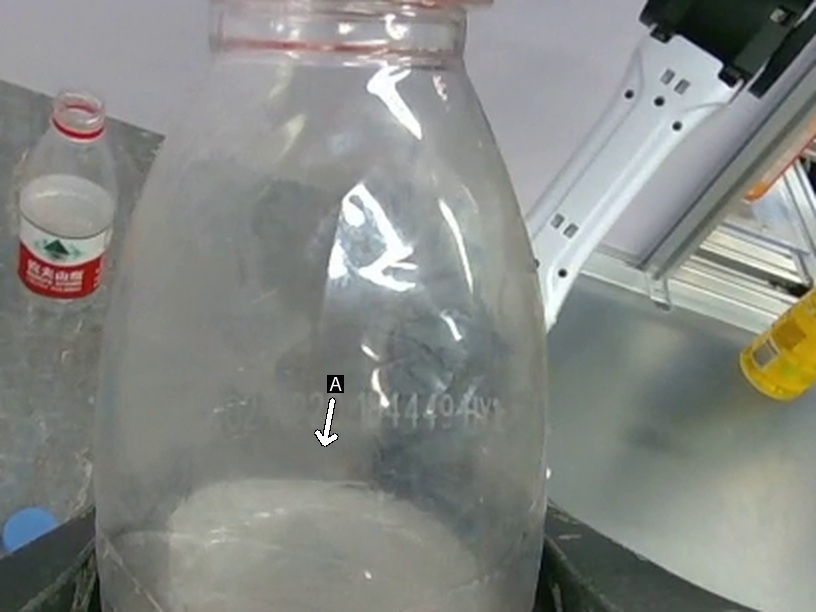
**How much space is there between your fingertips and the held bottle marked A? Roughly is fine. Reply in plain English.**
Distance from the fingertips to the held bottle marked A: 7 cm.

